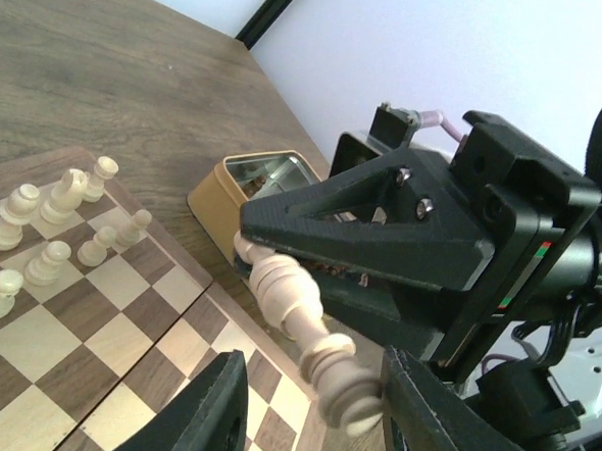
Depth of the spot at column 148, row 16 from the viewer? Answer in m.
0.585 m
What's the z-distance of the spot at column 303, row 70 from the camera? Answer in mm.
837 mm
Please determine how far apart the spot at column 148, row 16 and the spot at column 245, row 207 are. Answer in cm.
57.3 cm
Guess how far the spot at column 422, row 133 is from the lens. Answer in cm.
73.1 cm
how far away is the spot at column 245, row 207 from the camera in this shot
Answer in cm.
13.9 cm
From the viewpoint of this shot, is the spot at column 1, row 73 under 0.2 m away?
nope
